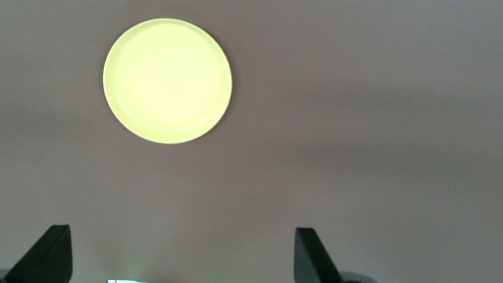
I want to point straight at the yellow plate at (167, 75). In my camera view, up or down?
up
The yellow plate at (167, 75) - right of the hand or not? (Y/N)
N
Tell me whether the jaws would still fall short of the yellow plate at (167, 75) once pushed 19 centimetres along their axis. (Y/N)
Y
